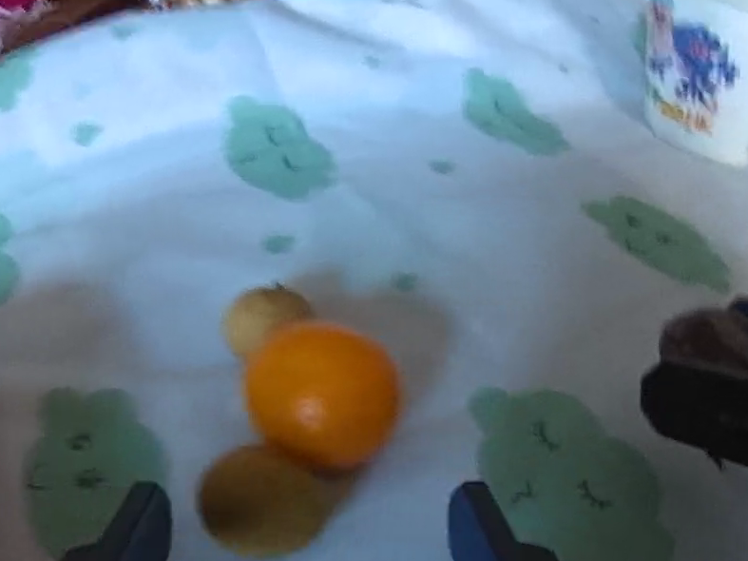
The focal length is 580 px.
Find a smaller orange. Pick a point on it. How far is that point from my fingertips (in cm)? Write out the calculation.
Where the fingertips would meet: pixel (306, 498), depth ≈ 13.1 cm
Smaller orange: pixel (321, 385), depth ≈ 13.0 cm
Forward = object depth - fingertip depth = 13.0 - 13.1 = -0.1 cm
Right of the fingertips ≈ 0.3 cm
Down from the fingertips ≈ -2.6 cm
Distance = √(forward² + right² + down²) = √((-0.1)² + 0.3² + (-2.6)²) = 2.6 cm
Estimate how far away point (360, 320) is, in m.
0.182
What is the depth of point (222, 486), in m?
0.123
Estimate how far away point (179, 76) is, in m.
0.250
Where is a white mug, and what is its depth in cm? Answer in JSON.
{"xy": [728, 37], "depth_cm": 18.8}
